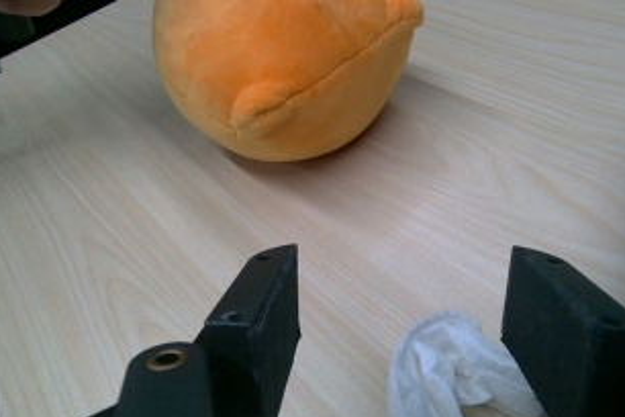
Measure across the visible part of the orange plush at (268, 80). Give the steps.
True size ≈ 11.7 cm
Edges: (164, 80), (397, 80)
Size in pixels = 397 - 164 = 233 px
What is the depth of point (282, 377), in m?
0.09
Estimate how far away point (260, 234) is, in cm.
23.3
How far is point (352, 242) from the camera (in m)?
0.22
